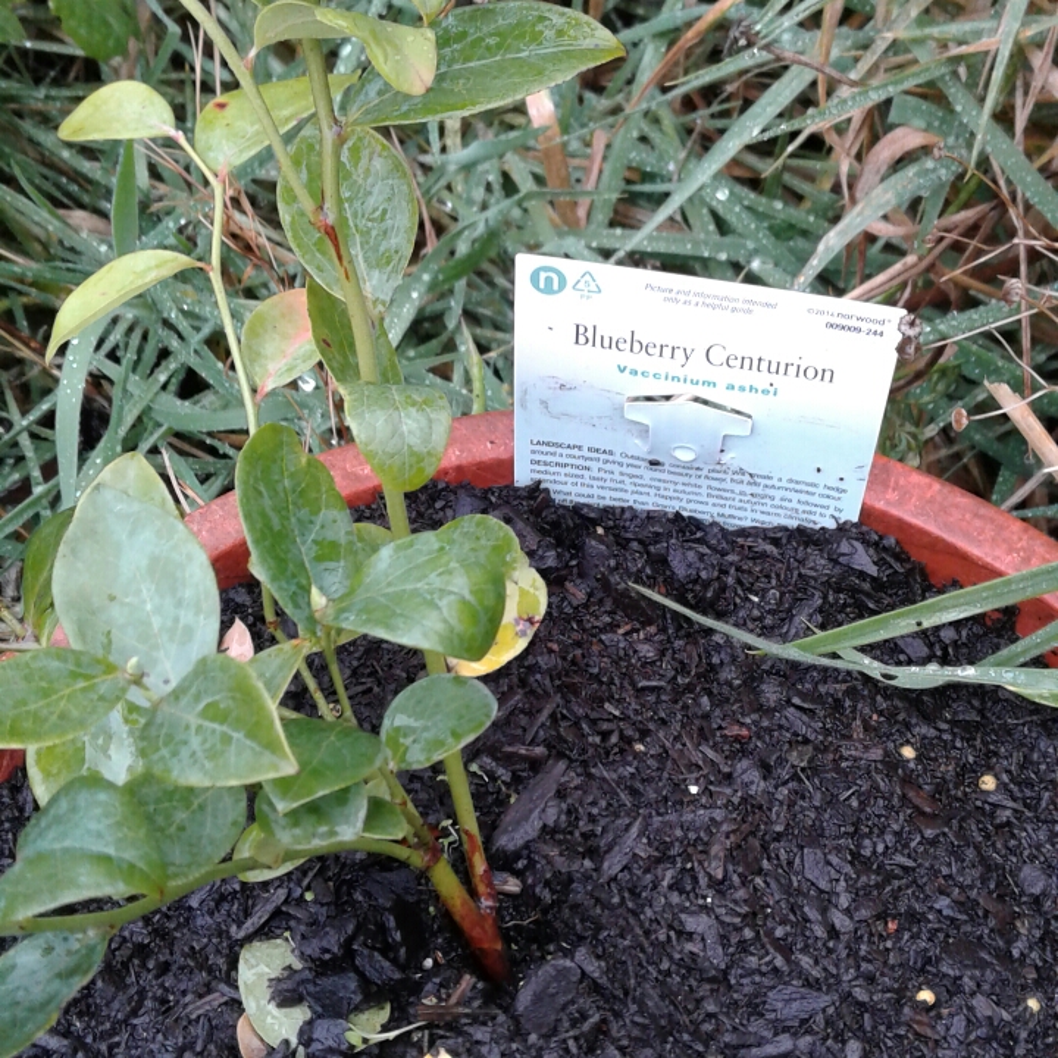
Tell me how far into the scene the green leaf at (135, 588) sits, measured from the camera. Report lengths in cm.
34.6

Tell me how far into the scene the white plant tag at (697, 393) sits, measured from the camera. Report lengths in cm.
49.5

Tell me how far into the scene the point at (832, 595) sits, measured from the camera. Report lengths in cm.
51.8

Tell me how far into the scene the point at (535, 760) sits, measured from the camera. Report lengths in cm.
48.5

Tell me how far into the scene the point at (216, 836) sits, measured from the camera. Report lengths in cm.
34.6

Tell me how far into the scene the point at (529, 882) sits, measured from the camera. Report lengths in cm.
46.4

